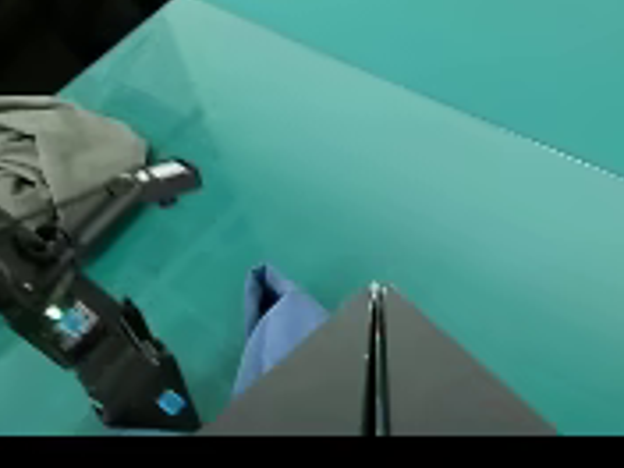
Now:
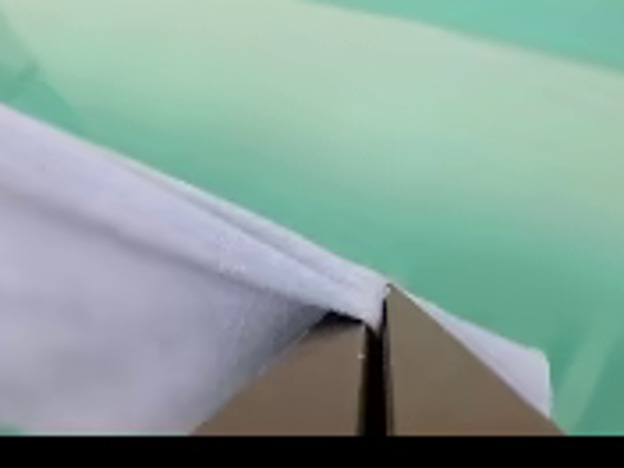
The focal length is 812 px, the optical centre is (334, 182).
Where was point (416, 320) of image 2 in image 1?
on the gripper
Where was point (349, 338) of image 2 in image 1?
on the gripper
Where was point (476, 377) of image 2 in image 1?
on the gripper
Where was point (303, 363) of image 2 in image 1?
on the gripper
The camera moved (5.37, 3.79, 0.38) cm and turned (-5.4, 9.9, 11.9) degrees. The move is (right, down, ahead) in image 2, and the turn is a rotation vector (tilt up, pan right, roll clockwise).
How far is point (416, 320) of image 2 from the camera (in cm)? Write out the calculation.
Match in image 1: it moves with the camera, so can't triangulate
Depth ≈ 14.8 cm
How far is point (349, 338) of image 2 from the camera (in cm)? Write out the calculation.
Match in image 1: it moves with the camera, so can't triangulate
Depth ≈ 13.8 cm
